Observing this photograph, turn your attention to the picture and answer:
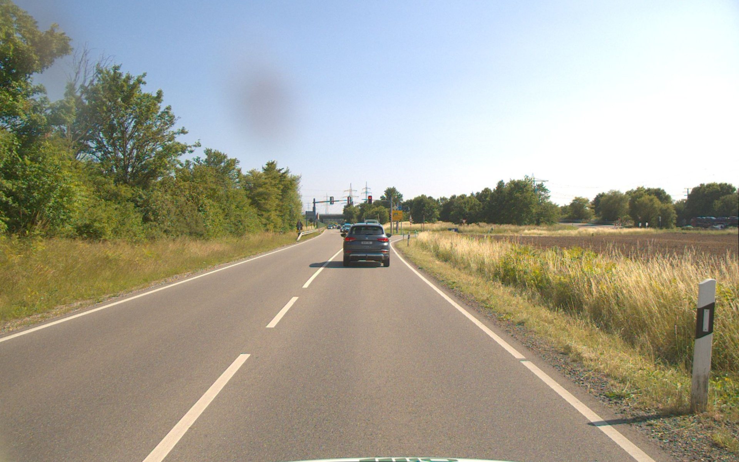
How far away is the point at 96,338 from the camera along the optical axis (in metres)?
8.42

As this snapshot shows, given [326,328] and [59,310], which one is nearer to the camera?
[326,328]

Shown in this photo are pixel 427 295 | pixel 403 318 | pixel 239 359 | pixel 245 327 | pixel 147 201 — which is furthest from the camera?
pixel 147 201

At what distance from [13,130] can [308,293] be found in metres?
10.5

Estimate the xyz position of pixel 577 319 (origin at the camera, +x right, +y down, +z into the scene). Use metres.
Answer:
(3.51, 1.53, 10.82)

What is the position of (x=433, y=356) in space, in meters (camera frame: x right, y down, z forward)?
(0.69, 1.46, 7.33)

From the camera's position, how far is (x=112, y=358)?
278 inches

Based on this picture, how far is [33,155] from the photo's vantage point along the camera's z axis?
58.7 feet

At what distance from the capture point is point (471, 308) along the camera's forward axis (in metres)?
11.7

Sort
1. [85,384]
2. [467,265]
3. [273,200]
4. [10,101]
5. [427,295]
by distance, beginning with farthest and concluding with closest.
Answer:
[273,200]
[467,265]
[10,101]
[427,295]
[85,384]

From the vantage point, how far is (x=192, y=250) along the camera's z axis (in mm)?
27578

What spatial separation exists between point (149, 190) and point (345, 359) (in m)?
23.8

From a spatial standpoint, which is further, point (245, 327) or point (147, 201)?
point (147, 201)

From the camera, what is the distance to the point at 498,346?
26.2 feet

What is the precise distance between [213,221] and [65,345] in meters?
29.5

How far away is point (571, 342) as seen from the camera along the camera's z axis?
25.5 feet

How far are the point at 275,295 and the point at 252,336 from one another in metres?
4.99

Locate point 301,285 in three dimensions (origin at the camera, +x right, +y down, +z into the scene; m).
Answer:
(-1.89, 1.41, 15.89)

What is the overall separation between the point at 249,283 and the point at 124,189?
39.1 ft

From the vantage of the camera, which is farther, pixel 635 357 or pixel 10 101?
pixel 10 101

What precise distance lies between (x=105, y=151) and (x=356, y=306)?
20.7m

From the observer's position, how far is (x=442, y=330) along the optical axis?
9.25 meters

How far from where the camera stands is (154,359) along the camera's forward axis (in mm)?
7128
